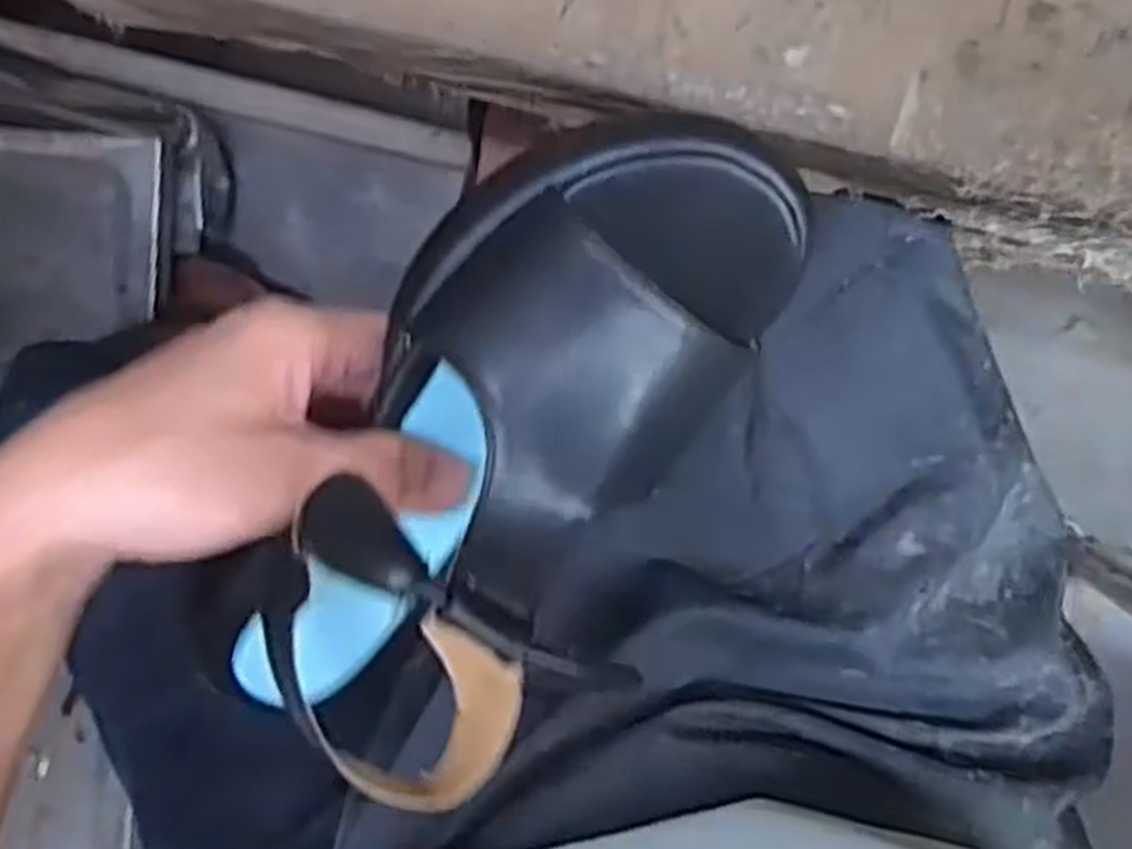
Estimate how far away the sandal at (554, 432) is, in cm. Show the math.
Edges: (707, 121), (357, 791)
Real span ~ 21.9 cm
Apparent span = sqrt((707 - 357)**2 + (791 - 121)**2) = 756 px
Focal length ~ 1060 px
Distance = focal length * real span / apparent span = 1060 * 21.9 / 756 = 30.7 cm
